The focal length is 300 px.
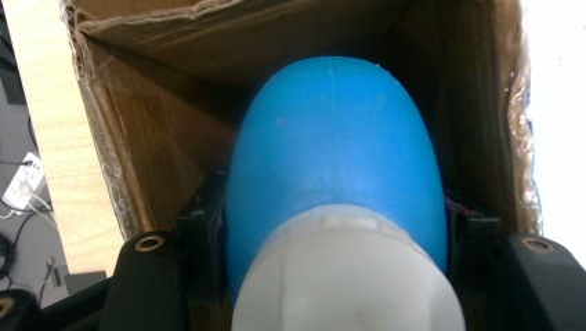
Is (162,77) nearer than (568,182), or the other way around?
(162,77)

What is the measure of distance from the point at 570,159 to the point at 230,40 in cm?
24.8

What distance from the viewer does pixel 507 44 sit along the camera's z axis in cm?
6.3

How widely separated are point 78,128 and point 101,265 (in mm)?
133

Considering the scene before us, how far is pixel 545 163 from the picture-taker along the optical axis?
0.214 meters

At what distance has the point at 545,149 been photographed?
213mm

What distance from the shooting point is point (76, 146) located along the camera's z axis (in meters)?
0.278

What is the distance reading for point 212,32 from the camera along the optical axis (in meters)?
0.086

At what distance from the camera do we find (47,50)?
0.271 metres

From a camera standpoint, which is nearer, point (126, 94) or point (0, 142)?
point (126, 94)

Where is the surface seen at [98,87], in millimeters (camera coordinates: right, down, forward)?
(-48, -20, 74)

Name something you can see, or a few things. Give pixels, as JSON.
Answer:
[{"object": "blue bottle", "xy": [335, 145]}]

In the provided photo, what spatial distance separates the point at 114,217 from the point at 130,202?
0.240 m

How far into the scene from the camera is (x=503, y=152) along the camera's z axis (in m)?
0.068

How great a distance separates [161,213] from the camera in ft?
0.251

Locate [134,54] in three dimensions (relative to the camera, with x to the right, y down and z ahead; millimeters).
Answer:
(-47, -33, 89)

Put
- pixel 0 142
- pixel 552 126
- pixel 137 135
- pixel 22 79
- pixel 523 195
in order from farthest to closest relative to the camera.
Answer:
pixel 0 142, pixel 22 79, pixel 552 126, pixel 137 135, pixel 523 195

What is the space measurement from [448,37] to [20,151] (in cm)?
133.9
